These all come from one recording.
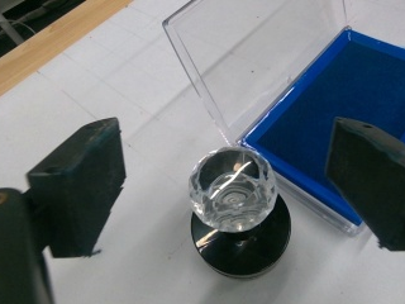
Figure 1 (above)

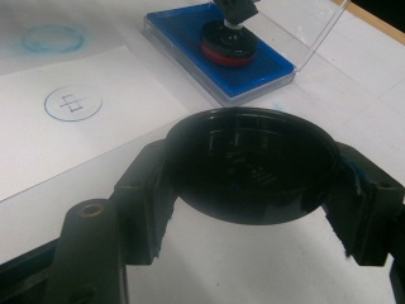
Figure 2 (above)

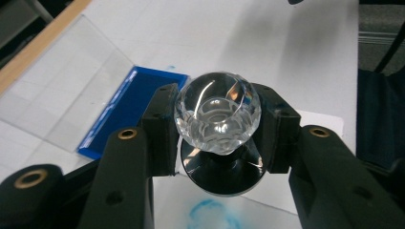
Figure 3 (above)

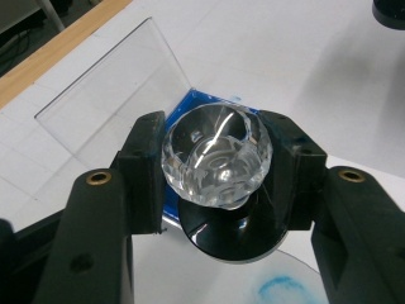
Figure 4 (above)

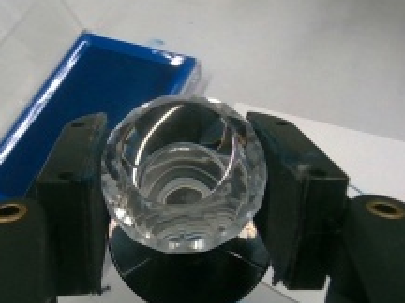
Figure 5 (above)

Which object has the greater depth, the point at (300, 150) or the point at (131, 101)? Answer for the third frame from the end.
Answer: the point at (131, 101)
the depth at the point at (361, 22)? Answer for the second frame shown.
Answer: around 0.383 m
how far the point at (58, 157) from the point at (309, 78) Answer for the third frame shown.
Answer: around 0.314 m
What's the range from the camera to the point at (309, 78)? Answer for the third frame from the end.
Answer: around 0.242 m
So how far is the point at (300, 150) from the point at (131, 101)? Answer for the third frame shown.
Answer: around 0.223 m
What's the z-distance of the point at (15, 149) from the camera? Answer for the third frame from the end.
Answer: around 0.270 m
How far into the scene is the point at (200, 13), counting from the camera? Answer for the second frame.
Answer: around 0.296 m
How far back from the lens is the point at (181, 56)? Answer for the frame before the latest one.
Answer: around 0.362 m
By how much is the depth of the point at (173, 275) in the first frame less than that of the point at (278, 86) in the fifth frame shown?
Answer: 0.103 m
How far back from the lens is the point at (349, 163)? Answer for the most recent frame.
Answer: around 0.227 m
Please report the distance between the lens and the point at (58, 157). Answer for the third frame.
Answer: around 0.250 m
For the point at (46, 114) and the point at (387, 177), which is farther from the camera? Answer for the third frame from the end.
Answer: the point at (46, 114)
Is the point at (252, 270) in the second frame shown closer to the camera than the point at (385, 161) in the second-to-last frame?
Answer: yes
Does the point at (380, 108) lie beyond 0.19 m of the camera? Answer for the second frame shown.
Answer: yes
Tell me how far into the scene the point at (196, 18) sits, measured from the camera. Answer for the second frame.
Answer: around 0.287 m
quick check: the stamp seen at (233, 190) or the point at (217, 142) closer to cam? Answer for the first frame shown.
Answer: the stamp seen at (233, 190)
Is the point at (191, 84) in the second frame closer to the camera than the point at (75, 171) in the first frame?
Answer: no
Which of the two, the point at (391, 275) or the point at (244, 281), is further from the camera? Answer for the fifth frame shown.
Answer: the point at (244, 281)
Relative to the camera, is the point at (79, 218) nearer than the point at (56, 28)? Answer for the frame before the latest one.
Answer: yes
